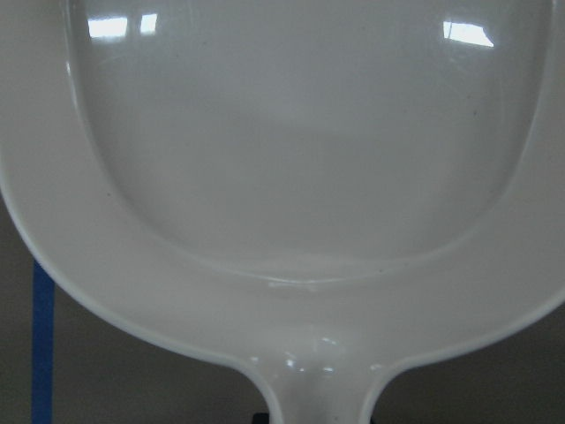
Checking: how far is pixel <387, 308> from my camera right now, in inches?
6
If I'm looking through this camera, how far away is the pan at <300, 177>, in inches?
7
Estimate how far from the lens pixel <4, 341> is. [inches]
8
